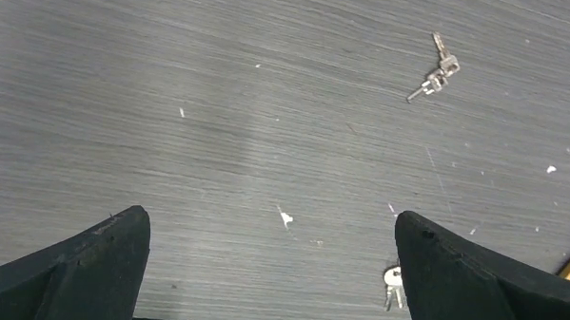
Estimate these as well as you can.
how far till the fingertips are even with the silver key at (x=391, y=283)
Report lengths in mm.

The silver key at (x=391, y=283) is 77 mm ahead.

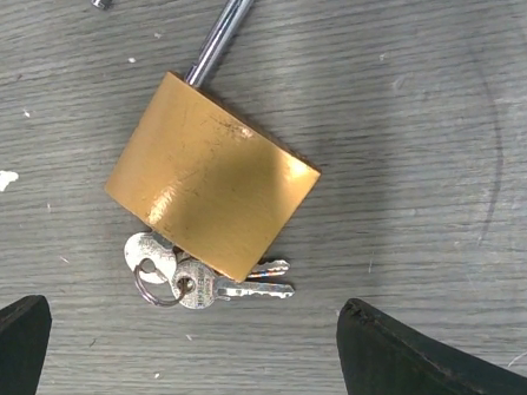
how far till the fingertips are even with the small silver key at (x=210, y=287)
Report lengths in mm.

The small silver key at (x=210, y=287) is 25 mm ahead.

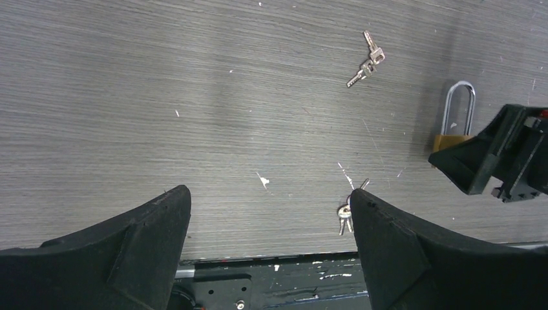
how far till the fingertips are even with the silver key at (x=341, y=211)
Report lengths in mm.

The silver key at (x=341, y=211) is 99 mm ahead.

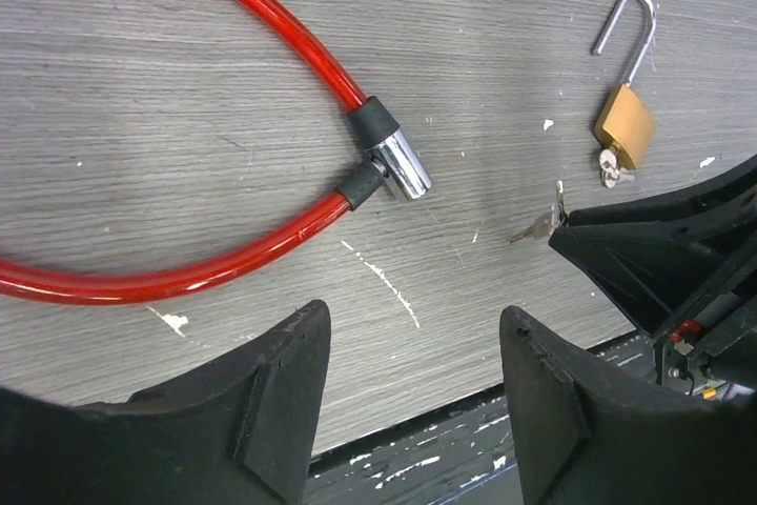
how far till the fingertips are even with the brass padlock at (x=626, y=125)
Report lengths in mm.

The brass padlock at (x=626, y=125) is 231 mm ahead.

